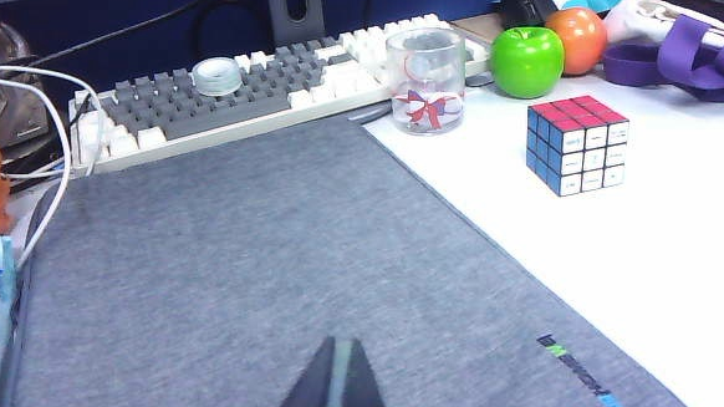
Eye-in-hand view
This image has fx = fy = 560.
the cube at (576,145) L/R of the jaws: Right.
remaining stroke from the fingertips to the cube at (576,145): 31 centimetres.
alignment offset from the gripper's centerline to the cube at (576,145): Right: 14 centimetres / down: 15 centimetres.
